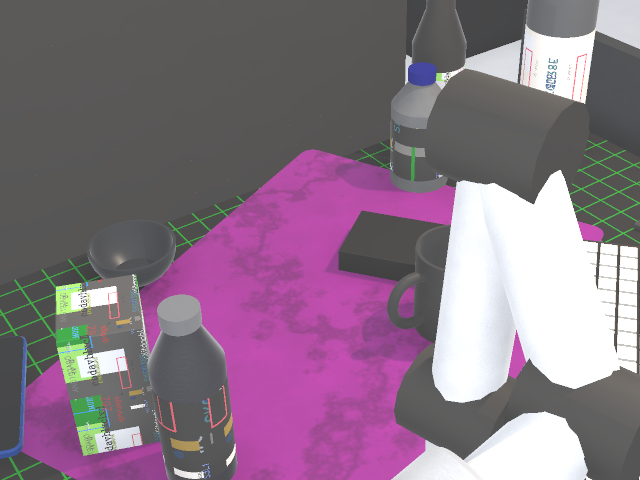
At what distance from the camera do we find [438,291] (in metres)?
0.846

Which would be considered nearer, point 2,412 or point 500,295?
point 500,295

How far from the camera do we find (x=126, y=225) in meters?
0.990

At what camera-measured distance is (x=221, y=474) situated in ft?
2.449

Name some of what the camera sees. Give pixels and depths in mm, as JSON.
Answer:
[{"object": "bowl", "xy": [133, 250], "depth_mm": 997}, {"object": "bottle", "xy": [191, 395], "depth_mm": 689}]

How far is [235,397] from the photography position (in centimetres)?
83.3

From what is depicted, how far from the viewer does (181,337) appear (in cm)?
67.8

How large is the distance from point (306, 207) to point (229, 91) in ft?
1.041

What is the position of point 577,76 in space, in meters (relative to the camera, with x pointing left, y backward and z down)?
(-0.286, -1.085, -0.182)

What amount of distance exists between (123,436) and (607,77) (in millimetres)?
716

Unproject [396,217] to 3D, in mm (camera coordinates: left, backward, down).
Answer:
(-79, -1005, -23)

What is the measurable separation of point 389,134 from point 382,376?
0.742m

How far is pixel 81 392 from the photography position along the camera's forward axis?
0.745m

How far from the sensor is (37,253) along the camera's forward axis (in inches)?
49.85

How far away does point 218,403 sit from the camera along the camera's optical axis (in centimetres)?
70.8

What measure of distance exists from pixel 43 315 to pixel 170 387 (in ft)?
0.965

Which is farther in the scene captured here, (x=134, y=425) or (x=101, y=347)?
(x=134, y=425)

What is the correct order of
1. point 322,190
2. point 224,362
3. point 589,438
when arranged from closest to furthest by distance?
point 589,438
point 224,362
point 322,190
